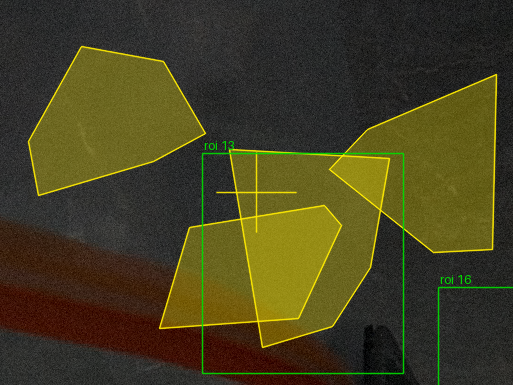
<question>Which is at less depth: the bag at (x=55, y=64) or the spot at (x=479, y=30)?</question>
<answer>Going with the spot at (x=479, y=30).</answer>
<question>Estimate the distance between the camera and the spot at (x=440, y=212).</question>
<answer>It's roughly 26.7 cm from the lens.</answer>
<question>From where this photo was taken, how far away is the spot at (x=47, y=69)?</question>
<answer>Roughly 31.4 cm from the viewpoint.</answer>
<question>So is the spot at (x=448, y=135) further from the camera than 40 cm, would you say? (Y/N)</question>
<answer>N</answer>
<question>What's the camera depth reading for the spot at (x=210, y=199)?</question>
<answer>Close to 29.7 cm.</answer>
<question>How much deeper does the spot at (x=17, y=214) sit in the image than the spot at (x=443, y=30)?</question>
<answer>The gap is 7.2 cm.</answer>
